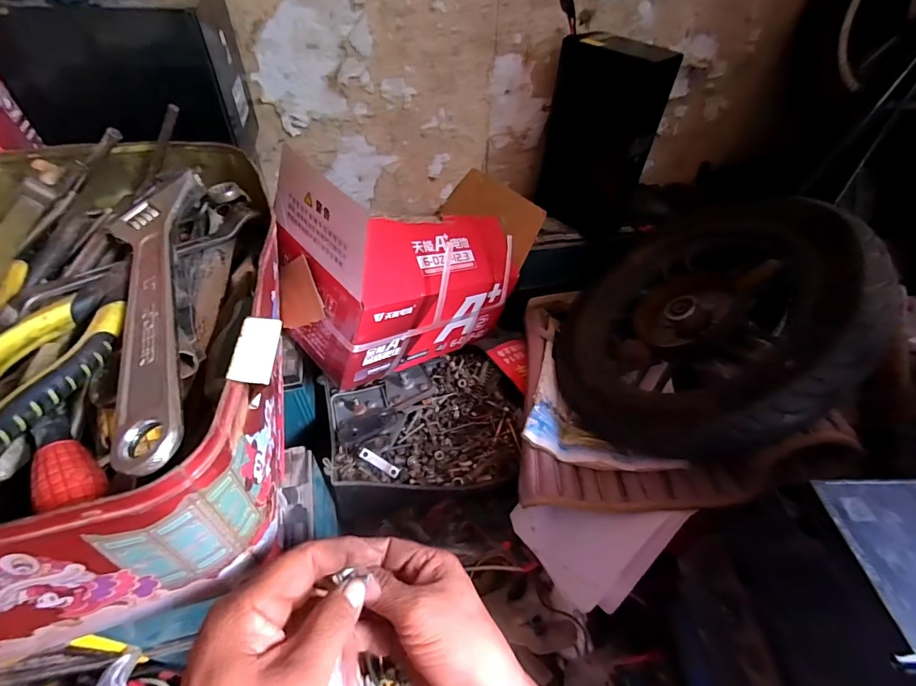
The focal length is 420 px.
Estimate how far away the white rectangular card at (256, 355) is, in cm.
25.0
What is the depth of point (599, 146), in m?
0.617
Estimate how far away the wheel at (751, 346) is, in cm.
51.6
